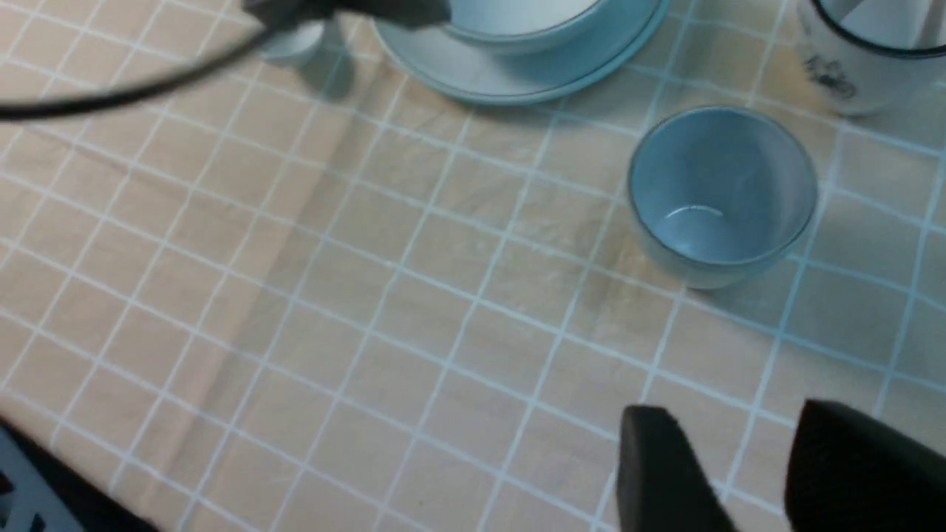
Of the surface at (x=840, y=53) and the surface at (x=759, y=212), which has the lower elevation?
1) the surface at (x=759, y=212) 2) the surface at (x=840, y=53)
1
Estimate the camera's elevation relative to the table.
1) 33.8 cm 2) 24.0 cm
1
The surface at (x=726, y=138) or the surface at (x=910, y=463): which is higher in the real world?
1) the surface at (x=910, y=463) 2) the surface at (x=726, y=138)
1
